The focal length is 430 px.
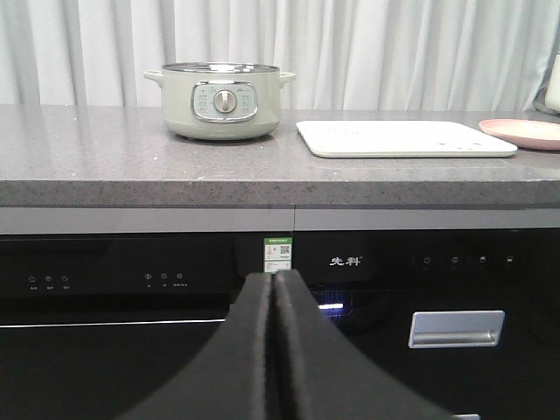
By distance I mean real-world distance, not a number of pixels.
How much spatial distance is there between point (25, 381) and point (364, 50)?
106.8cm

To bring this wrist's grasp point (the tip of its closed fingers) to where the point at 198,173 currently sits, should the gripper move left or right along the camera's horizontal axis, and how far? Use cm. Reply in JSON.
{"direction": "left", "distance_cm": 10.7}

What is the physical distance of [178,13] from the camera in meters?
1.131

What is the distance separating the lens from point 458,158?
2.474ft

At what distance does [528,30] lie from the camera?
120.4 centimetres

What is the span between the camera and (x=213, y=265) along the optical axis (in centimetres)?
68.9

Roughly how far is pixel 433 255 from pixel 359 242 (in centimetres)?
12.6

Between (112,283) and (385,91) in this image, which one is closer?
(112,283)

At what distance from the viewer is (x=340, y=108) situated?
4.106 ft

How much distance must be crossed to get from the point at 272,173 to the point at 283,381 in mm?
569

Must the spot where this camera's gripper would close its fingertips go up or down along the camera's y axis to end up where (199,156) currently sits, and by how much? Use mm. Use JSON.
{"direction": "up", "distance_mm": 90}

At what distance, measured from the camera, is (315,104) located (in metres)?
1.237

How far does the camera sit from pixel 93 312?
0.689 m

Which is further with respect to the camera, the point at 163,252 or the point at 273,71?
the point at 273,71

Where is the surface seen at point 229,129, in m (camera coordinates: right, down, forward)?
(-0.071, -0.112, 0.798)

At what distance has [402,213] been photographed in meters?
0.671

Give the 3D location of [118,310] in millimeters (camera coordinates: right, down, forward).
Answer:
(-240, 191, 699)

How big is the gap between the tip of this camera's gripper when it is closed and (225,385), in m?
0.054

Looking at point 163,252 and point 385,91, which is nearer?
point 163,252

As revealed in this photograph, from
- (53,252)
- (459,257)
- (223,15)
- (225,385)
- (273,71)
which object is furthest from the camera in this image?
(223,15)

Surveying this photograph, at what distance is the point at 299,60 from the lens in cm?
121.0

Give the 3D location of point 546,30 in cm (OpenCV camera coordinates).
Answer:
(76.4, -44.2, 119.8)

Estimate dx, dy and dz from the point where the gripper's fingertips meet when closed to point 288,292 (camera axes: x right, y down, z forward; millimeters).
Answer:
(4, -6, -16)

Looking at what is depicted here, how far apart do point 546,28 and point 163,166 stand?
1135 mm

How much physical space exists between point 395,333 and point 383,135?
39.4 cm

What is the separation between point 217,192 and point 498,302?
0.508 metres

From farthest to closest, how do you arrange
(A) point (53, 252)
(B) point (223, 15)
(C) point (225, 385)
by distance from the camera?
(B) point (223, 15)
(A) point (53, 252)
(C) point (225, 385)
